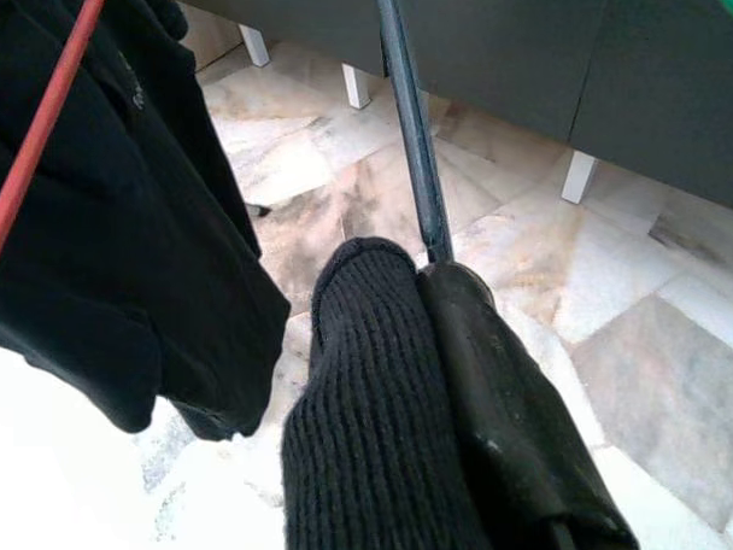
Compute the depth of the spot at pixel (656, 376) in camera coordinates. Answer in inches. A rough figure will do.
29 in.

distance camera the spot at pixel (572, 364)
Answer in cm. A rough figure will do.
78 cm.

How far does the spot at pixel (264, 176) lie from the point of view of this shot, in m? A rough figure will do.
1.16 m.

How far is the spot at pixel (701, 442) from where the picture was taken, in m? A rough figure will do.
0.68 m.

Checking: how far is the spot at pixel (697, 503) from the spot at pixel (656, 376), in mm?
178 mm.

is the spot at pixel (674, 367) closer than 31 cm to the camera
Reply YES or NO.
NO.

